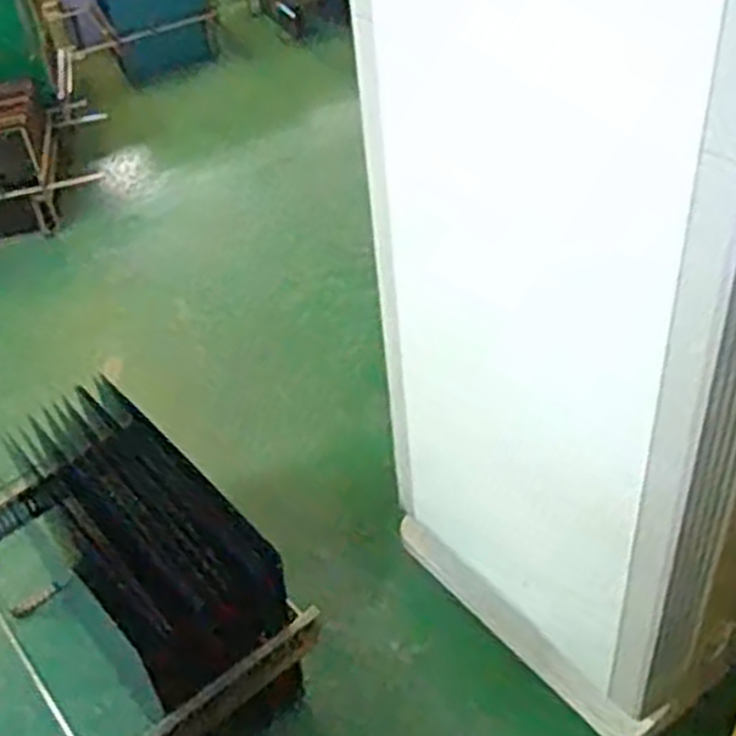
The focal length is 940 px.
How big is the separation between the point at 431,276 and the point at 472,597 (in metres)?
0.626

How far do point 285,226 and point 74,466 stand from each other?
1207mm

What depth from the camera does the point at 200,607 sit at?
1.533 meters

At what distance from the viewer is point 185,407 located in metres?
2.205

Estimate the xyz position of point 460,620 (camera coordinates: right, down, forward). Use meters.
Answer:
(0.173, 0.482, 1.825)

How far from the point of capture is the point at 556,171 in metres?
1.438

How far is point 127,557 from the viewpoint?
1660mm

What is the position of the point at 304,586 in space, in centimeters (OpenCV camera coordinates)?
(-13.4, 45.0, 193.4)

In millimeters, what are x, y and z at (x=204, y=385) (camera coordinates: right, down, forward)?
(-399, 43, 2252)

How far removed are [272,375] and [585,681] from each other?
3.276 feet

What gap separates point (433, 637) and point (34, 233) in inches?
70.21

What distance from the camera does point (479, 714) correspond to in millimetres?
1668

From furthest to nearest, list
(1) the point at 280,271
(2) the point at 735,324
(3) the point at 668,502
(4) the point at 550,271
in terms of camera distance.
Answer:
(1) the point at 280,271 → (4) the point at 550,271 → (3) the point at 668,502 → (2) the point at 735,324

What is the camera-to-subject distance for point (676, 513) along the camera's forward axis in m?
1.188

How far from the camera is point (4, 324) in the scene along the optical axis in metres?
2.557

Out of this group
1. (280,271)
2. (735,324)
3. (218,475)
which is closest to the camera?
(735,324)

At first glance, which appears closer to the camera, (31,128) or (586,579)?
(586,579)

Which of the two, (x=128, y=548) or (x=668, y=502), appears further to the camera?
(x=128, y=548)

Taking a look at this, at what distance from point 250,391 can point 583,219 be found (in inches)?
39.98

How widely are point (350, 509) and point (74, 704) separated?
0.663 metres

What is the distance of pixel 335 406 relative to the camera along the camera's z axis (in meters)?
2.147

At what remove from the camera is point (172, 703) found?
4.715 ft

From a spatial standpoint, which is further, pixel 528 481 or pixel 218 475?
pixel 218 475
